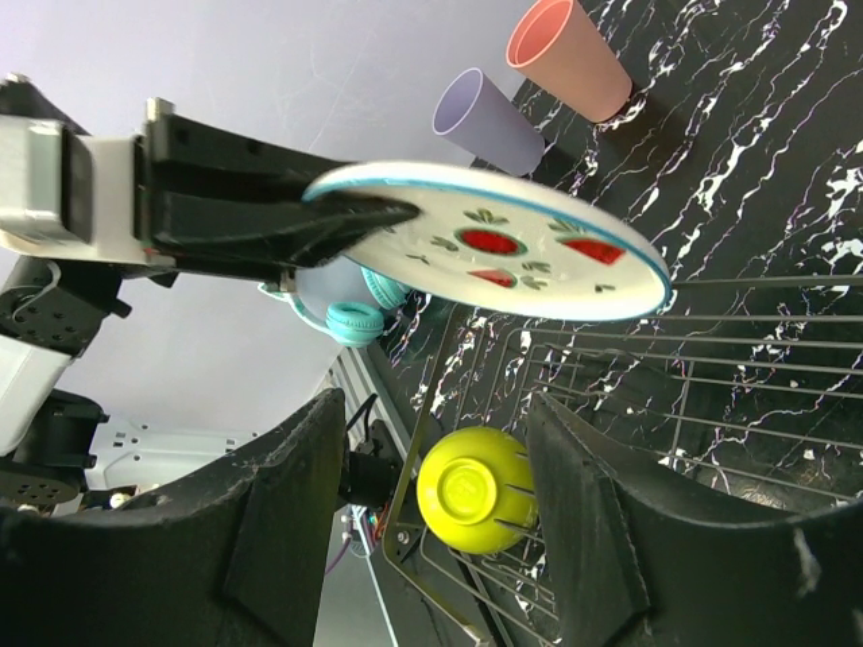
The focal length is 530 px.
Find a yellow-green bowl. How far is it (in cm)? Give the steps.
Location: (475, 475)
Edge pixels: (462, 428), (487, 553)
Apparent size = √((487 − 462)² + (553 − 428)²) = 127 px
Real size ≈ 10.3 cm
Distance from the camera = focal length × real size ÷ apparent size = 530 × 10.3 ÷ 127 = 43.0 cm
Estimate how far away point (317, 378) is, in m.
0.92
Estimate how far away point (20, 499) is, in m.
0.47
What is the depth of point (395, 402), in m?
0.73
